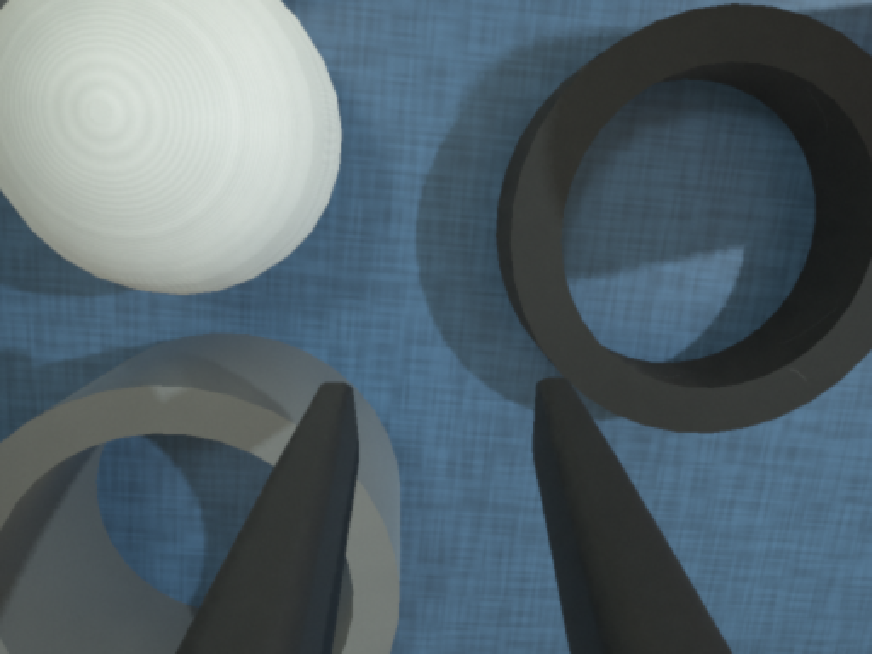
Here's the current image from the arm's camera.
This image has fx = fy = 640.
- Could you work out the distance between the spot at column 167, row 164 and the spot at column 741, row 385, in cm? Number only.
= 13.8
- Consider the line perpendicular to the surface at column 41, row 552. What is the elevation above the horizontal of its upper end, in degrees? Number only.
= 0
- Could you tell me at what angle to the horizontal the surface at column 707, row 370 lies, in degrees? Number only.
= 90
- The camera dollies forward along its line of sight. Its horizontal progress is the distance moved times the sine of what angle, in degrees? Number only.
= 12
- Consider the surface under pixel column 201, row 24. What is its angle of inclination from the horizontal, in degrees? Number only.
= 37
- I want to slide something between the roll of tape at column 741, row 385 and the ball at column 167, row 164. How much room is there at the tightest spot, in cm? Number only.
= 4.0
